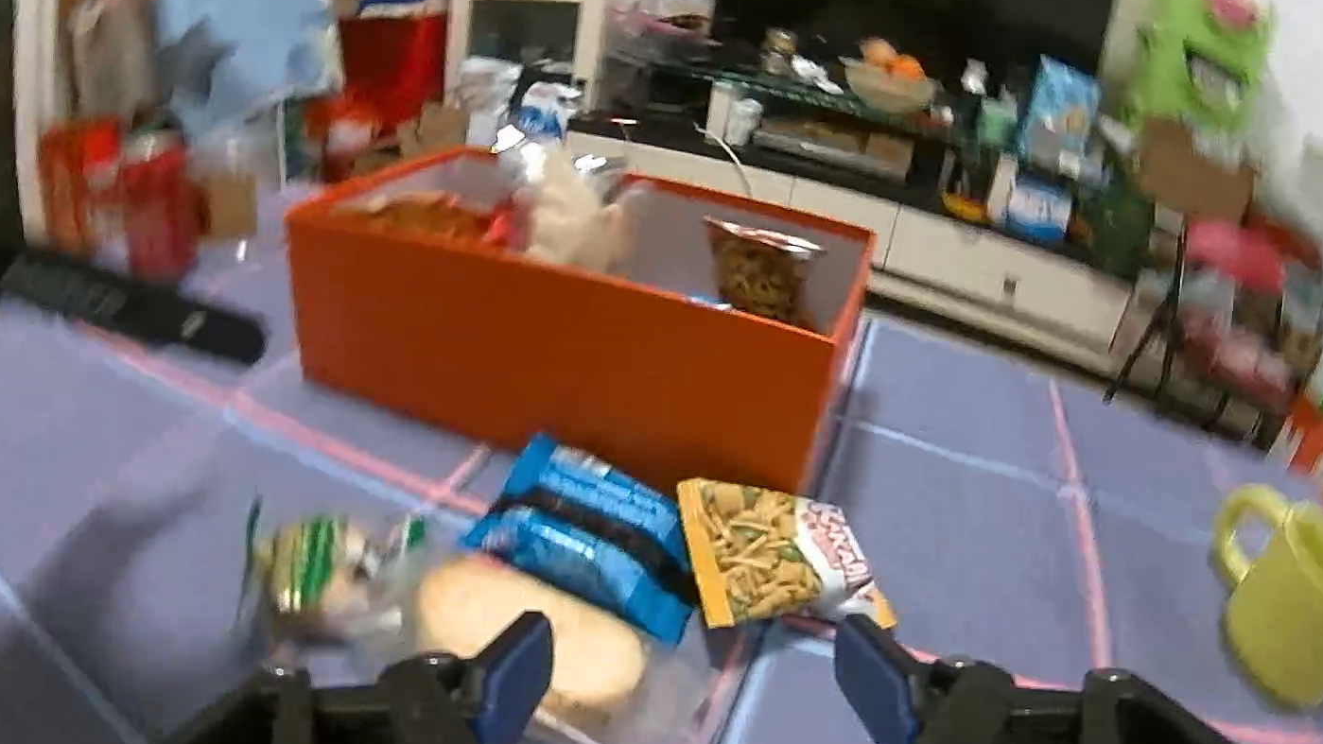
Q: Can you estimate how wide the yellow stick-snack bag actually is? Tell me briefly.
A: I'd estimate 7.2 centimeters.
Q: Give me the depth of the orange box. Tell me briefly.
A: Somewhere near 29.6 centimeters.
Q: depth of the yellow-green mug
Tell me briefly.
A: Maybe 25.0 centimeters.
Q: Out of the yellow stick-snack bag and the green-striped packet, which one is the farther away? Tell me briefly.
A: That would be the yellow stick-snack bag.
